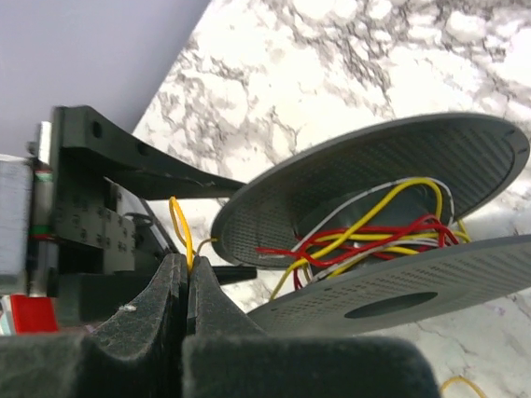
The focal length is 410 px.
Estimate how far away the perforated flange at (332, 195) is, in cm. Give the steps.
Actual size ≈ 17.3 cm
Opposite edges: (212, 231), (526, 139)
Apparent size = √((526 − 212)² + (231 − 139)²) = 327 px
Depth = focal length × actual size / apparent size = 410 × 17.3 / 327 = 21.7 cm
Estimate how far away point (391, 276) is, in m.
0.173
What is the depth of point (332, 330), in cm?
25.2
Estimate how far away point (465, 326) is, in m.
0.297
